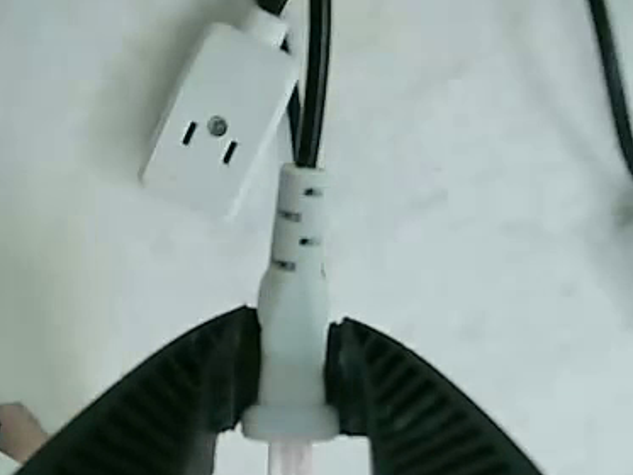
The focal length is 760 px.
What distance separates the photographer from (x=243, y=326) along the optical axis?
131 millimetres

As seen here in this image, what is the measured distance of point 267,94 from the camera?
212mm

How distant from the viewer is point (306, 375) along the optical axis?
0.128 m

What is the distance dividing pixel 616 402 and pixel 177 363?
0.200 metres

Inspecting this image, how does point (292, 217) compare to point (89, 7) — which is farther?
point (89, 7)

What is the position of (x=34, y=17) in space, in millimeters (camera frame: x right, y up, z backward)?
(-77, 60, -211)

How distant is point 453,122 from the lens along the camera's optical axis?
23.2 centimetres

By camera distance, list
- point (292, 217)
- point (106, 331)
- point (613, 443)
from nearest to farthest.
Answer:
point (292, 217)
point (106, 331)
point (613, 443)

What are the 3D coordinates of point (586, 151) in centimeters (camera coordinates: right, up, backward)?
(8.5, 2.7, -24.0)

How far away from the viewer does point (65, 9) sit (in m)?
0.211

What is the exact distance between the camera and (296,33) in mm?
219

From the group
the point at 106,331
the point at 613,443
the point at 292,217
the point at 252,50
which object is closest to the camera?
the point at 292,217

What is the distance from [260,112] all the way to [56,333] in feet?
0.306

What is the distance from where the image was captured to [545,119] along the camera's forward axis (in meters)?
0.236

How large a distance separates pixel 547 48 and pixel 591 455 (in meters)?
0.144

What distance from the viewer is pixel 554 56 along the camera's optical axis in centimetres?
23.0

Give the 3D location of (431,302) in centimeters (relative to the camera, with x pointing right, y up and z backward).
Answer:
(3.8, -2.1, -24.8)

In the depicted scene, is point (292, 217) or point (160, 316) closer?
point (292, 217)

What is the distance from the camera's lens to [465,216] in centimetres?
24.1

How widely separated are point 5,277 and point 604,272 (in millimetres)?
190

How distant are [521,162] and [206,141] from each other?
0.098m

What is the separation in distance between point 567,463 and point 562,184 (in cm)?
10.3

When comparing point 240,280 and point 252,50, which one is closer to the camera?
point 252,50
